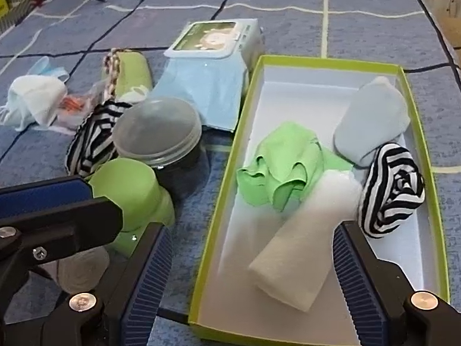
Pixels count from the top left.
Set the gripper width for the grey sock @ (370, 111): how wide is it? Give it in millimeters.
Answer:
51
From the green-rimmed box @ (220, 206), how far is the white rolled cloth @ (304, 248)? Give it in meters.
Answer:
0.066
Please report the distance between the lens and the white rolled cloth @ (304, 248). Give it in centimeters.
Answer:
22.7
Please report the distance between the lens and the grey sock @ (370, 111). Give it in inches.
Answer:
11.3
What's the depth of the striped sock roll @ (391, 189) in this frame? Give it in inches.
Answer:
9.5
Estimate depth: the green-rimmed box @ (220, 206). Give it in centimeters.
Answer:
25.5
